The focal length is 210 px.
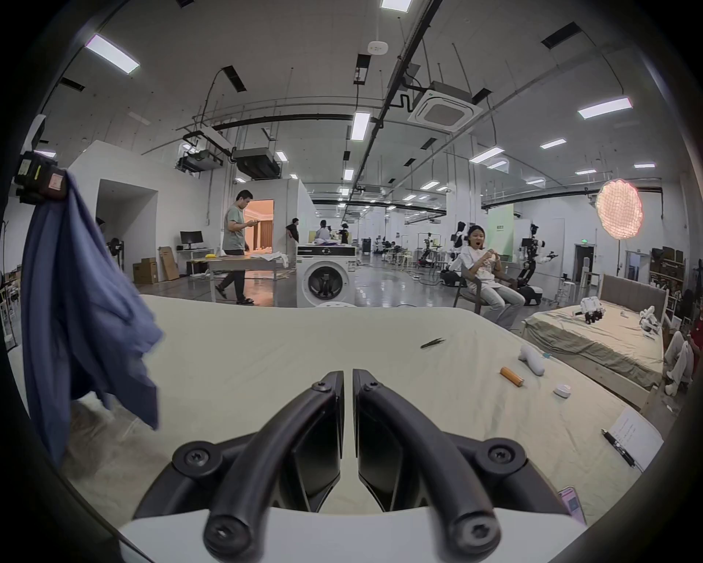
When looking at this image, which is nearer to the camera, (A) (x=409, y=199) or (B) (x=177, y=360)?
(B) (x=177, y=360)

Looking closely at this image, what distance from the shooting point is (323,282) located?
85.93 inches

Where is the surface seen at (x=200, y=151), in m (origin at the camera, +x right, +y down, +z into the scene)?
(-4.300, -3.705, 4.079)

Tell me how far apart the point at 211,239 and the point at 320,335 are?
682.2 centimetres

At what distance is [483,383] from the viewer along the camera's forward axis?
0.39m

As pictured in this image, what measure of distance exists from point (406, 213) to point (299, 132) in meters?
5.28

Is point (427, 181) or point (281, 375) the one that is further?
point (427, 181)

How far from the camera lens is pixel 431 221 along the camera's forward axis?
775.2cm

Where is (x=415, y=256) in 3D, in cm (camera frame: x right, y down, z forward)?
(243.4, -100.4, 775.0)

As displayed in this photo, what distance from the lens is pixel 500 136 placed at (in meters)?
4.76

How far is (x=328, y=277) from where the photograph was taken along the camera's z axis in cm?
217.7

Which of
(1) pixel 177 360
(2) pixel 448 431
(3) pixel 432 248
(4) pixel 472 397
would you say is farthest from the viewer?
(3) pixel 432 248

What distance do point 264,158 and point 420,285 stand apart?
542.7 cm

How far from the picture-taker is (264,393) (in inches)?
14.24

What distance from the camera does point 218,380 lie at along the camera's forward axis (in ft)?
1.22

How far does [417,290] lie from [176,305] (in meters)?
4.08

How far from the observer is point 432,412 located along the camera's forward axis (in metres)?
0.32

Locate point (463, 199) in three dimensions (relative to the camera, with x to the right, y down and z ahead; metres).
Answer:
(3.865, -2.846, 6.204)

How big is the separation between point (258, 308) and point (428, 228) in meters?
7.99

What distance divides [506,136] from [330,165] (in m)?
6.89

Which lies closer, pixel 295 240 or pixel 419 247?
pixel 295 240

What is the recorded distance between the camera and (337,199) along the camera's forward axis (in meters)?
7.83

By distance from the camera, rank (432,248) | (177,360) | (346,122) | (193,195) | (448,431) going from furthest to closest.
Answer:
(432,248), (346,122), (193,195), (177,360), (448,431)
